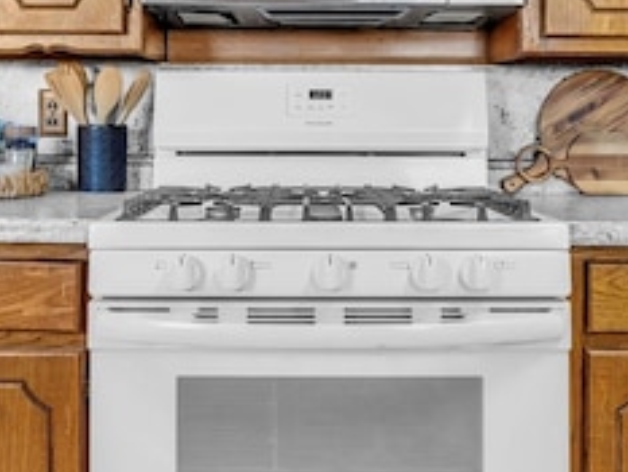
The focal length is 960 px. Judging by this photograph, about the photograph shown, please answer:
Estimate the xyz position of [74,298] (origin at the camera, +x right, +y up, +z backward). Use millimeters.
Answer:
(-413, -103, -1672)

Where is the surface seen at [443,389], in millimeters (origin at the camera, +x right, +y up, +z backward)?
(219, -256, -1685)

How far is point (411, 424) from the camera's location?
1.69 metres

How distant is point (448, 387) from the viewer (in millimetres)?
1685

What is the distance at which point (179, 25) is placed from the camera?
7.28 ft

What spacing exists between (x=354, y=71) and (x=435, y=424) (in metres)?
0.85

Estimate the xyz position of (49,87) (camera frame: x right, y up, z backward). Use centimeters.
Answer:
(-61, 34, -219)

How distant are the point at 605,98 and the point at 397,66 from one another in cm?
49

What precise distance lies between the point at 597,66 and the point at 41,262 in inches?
53.5

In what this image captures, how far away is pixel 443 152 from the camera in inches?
85.7

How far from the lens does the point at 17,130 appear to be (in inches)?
87.9

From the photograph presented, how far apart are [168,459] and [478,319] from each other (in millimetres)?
577

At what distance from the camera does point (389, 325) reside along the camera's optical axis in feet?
5.41

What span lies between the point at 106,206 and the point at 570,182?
3.49 ft

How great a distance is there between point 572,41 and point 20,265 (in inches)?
46.8

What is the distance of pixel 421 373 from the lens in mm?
1672

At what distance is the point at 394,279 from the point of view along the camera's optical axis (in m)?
1.64

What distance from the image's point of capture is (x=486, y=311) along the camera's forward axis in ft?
5.44
